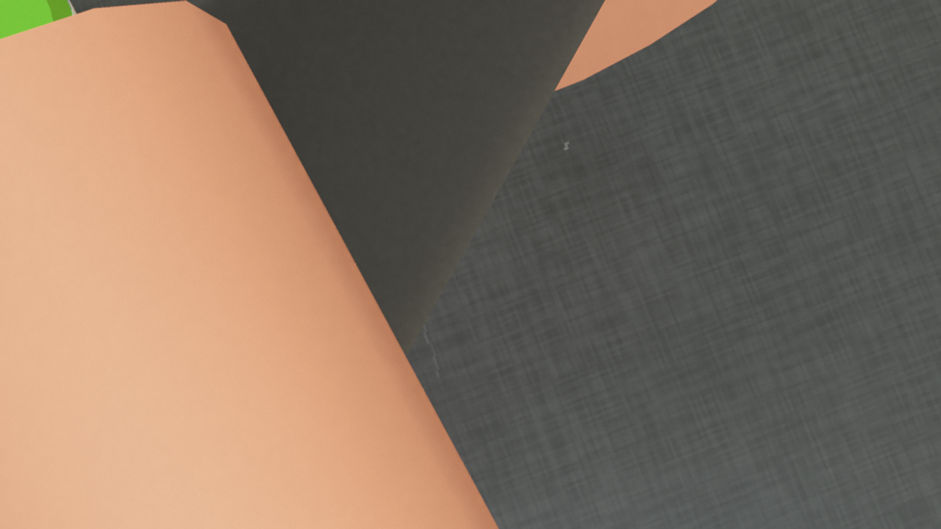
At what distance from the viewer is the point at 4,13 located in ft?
1.65

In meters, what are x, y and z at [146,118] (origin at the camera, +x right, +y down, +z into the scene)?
(-0.034, -0.015, 0.242)

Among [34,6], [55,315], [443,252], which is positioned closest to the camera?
[55,315]

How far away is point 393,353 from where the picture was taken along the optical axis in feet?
0.85

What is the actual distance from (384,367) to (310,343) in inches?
0.43

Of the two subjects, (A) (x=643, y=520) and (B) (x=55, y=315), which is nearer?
(B) (x=55, y=315)

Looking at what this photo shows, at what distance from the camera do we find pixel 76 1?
2.071 ft

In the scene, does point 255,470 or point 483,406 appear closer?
point 255,470

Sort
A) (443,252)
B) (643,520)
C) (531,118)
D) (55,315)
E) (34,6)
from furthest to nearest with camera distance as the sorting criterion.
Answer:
1. (643,520)
2. (34,6)
3. (531,118)
4. (443,252)
5. (55,315)

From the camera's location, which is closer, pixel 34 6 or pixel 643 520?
pixel 34 6

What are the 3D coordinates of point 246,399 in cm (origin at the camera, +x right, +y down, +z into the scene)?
(-2.3, 1.4, 23.5)

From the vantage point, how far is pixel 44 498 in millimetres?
229

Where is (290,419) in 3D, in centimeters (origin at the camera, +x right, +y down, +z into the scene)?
(-1.8, 1.6, 23.6)

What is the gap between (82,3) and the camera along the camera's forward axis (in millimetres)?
631

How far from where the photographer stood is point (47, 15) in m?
0.50

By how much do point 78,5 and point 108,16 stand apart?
394 mm

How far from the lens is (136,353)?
232mm

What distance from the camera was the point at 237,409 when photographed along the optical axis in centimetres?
23.4

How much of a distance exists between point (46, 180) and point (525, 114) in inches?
4.45

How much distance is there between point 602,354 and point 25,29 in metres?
0.19

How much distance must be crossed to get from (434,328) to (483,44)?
299mm

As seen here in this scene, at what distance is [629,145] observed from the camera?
0.62 metres

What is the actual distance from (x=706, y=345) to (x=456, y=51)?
313 millimetres
